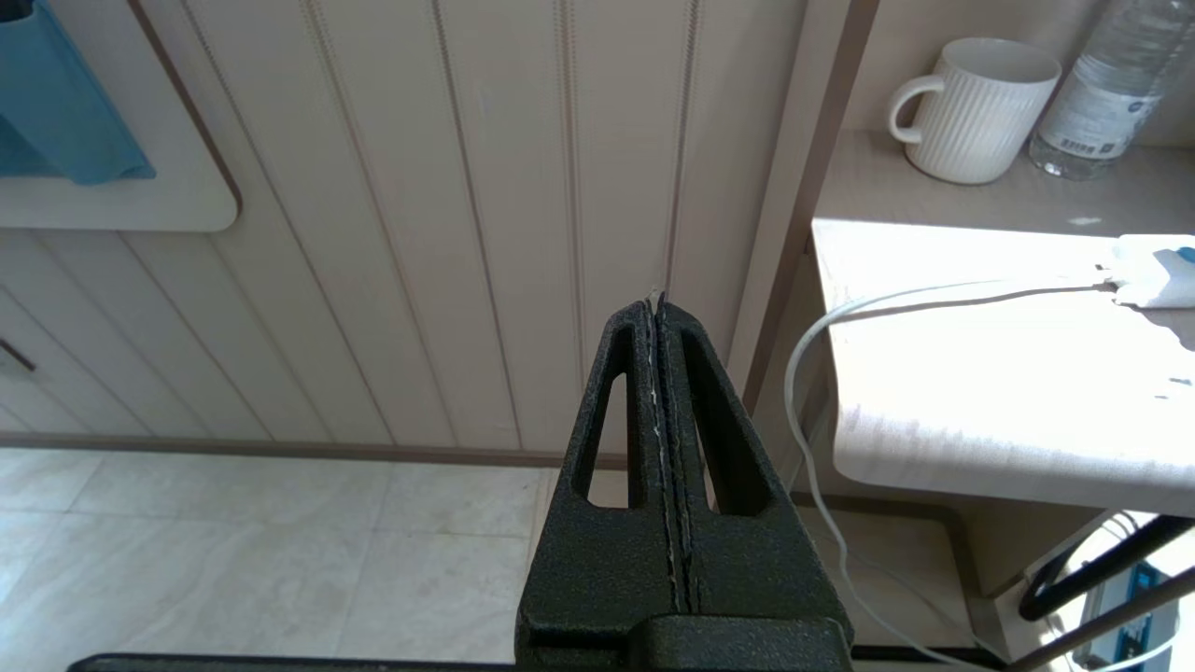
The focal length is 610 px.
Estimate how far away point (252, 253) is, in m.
0.827
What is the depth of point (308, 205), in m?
0.761
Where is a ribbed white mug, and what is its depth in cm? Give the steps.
Location: (990, 85)
Endpoints: (921, 76), (1027, 136)
Span in the image = sqrt((1027 - 921)^2 + (136 - 76)^2) = 122 px
Real span ≈ 10.3 cm
Depth = focal length * real span / span in the image = 610 * 10.3 / 122 = 51.5 cm
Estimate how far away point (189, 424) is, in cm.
117.9
